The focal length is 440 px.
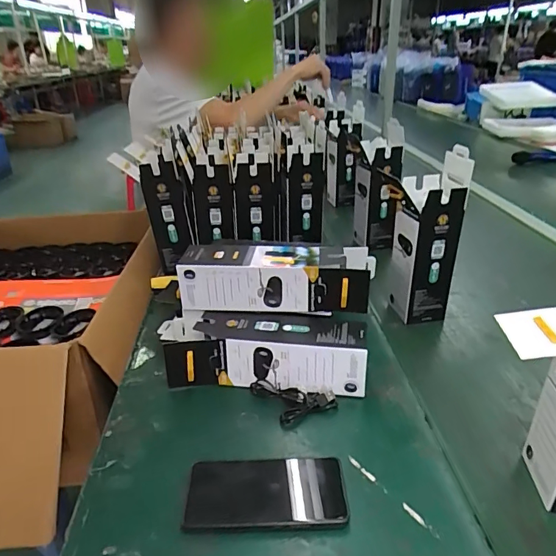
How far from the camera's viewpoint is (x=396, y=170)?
38.64 inches

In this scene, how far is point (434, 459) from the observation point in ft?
1.606

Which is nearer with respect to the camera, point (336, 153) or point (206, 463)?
point (206, 463)

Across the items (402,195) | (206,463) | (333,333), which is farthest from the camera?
(402,195)

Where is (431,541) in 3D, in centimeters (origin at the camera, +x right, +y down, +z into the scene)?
(14.6, 25.1, 41.4)

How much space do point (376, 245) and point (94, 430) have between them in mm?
708

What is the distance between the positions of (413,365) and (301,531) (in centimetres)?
37.6

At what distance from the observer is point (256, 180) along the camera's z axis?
0.806m

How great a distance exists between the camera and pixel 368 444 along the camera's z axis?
51.5 centimetres

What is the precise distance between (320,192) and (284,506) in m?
0.617

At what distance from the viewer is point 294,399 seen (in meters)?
0.564

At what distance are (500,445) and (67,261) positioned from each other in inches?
43.89

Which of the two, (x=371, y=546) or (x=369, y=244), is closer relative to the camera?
(x=371, y=546)

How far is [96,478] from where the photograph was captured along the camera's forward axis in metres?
0.474

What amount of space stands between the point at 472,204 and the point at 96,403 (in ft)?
3.560

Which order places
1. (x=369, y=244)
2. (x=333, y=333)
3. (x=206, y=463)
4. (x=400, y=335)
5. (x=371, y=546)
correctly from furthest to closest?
(x=369, y=244) → (x=400, y=335) → (x=333, y=333) → (x=206, y=463) → (x=371, y=546)

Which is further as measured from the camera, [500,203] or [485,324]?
[500,203]

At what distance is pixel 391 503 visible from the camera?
0.450 meters

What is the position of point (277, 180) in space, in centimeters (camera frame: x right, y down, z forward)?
(-0.1, -18.3, 82.1)

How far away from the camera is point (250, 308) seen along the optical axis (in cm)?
63.0

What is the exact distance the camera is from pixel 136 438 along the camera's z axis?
52.6 centimetres

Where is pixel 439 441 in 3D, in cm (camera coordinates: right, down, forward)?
(19.0, 19.2, 51.3)

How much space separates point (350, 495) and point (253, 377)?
0.202 m
